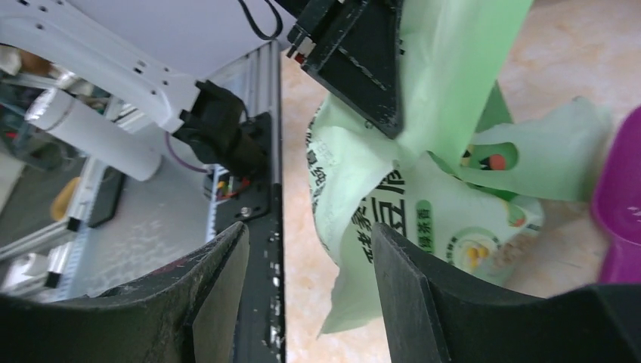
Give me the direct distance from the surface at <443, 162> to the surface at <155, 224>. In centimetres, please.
53.1
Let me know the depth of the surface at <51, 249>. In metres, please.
0.709
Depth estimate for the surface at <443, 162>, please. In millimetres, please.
213
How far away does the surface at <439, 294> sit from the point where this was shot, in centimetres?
7.1
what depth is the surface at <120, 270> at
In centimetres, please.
56.6
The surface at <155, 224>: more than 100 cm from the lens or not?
no
